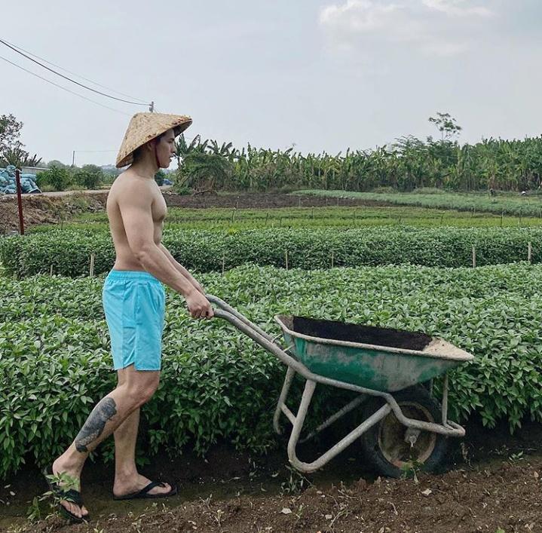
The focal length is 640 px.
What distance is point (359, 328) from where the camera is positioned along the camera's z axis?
4500 millimetres

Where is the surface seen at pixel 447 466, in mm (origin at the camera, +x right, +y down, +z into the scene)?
(1204, 1363, 4344)

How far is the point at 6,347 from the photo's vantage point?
4.39 metres

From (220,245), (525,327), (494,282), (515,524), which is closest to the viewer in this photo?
(515,524)

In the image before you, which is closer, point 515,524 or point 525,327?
point 515,524

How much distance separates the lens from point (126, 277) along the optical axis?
3.60 m

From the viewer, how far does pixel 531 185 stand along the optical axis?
42.5 m

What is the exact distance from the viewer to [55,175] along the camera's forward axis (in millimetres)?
33625

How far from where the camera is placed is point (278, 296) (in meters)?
6.78

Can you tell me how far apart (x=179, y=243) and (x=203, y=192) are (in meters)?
25.4

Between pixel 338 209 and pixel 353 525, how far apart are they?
83.2 feet

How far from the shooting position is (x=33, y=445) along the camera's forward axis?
3844 mm

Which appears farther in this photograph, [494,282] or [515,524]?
[494,282]

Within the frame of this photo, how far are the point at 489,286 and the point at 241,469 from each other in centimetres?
430

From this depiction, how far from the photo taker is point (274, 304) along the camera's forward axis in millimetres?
6078

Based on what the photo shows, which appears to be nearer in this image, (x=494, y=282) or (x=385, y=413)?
(x=385, y=413)

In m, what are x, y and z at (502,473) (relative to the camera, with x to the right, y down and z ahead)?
(1.47, 1.31, 4.05)

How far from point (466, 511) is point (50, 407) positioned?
2442 millimetres

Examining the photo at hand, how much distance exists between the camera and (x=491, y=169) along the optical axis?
138ft

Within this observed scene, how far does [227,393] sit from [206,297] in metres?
0.70

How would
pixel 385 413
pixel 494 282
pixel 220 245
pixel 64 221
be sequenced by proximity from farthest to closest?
pixel 64 221
pixel 220 245
pixel 494 282
pixel 385 413

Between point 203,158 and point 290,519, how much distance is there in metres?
35.2

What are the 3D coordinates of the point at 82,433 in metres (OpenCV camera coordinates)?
(-1.05, 0.93, 3.54)
